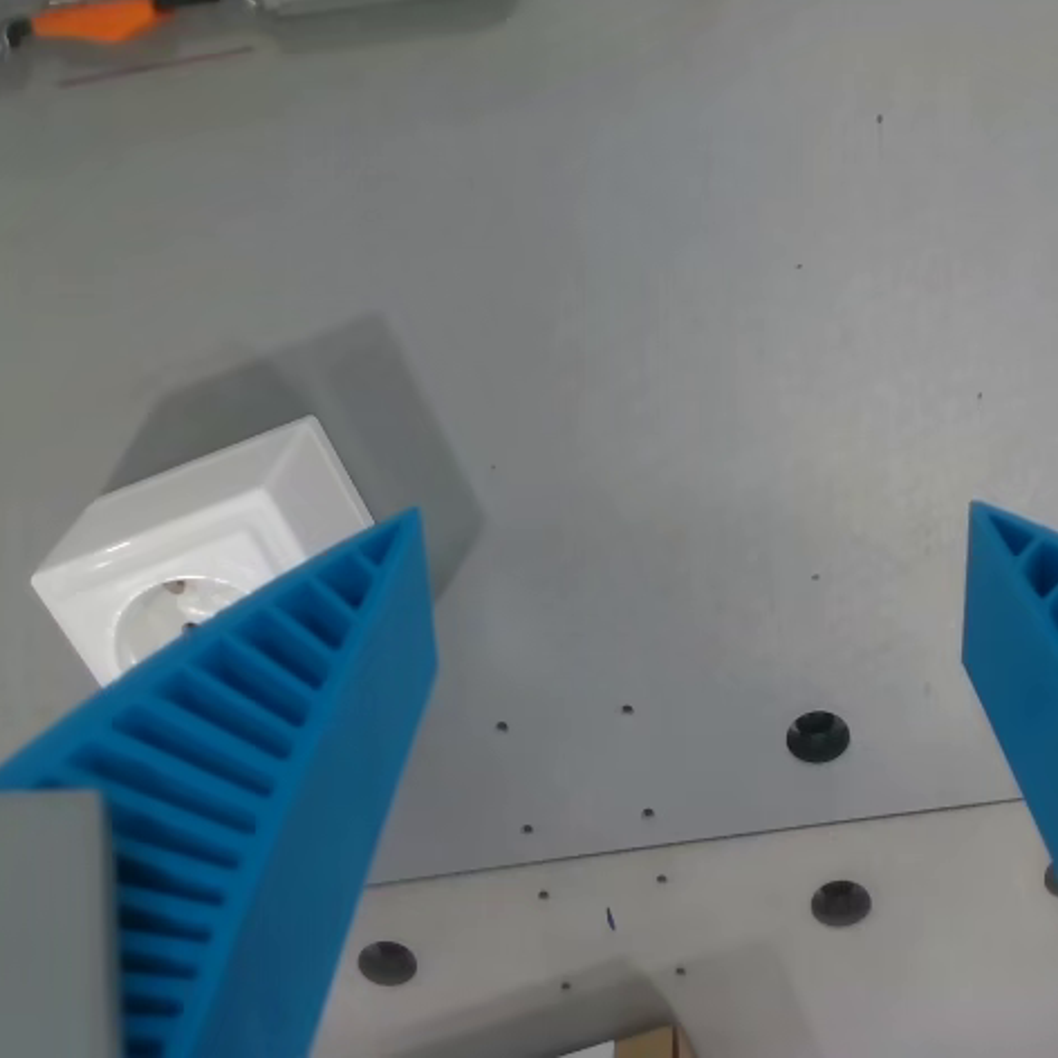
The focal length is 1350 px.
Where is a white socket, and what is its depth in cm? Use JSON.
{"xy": [196, 548], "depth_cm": 30.6}
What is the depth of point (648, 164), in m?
0.318
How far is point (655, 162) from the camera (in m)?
0.317
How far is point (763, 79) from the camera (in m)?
0.310
